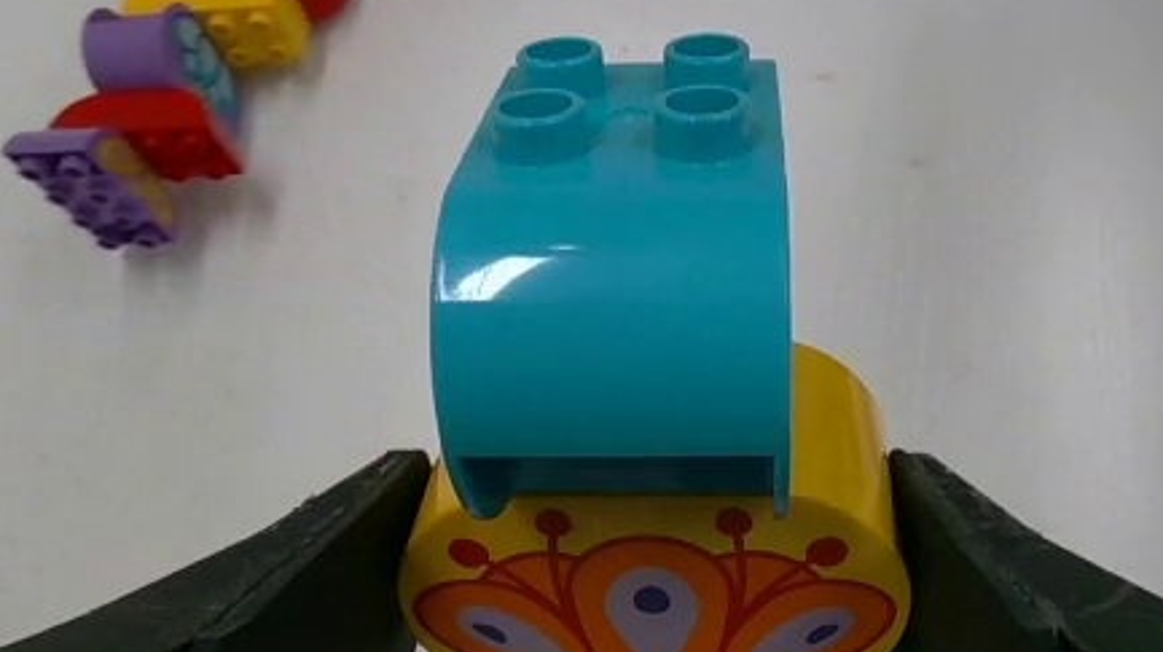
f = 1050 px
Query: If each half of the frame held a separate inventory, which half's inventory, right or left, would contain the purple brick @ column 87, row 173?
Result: left
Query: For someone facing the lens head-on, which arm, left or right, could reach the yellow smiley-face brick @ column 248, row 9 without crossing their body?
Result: right
